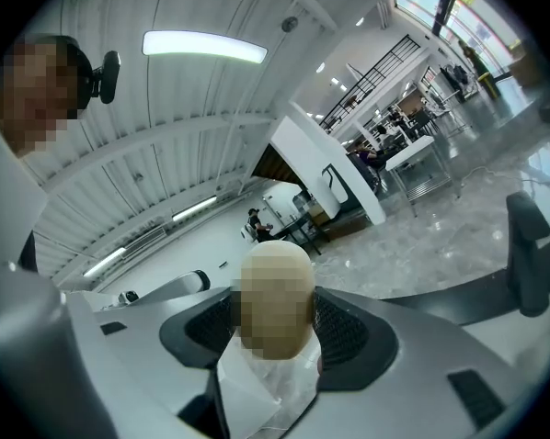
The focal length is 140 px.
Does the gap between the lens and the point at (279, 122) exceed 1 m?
yes

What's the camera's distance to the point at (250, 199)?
roughly 5.13 m

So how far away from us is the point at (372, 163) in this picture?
roughly 2.39 m

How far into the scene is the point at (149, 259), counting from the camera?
roughly 2.95 m

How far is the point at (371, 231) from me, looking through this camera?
roughly 2.01 m

